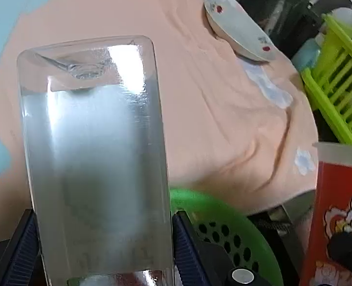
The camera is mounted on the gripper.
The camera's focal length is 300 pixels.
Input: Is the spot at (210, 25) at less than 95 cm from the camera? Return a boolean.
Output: True
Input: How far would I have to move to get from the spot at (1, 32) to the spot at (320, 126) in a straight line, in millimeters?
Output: Around 579 mm.
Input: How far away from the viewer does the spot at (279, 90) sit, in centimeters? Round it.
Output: Around 54 cm.
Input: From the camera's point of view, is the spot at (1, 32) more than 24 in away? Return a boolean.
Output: False
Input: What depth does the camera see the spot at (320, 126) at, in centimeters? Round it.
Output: Around 56 cm.
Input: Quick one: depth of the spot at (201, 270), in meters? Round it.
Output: Around 0.08 m.
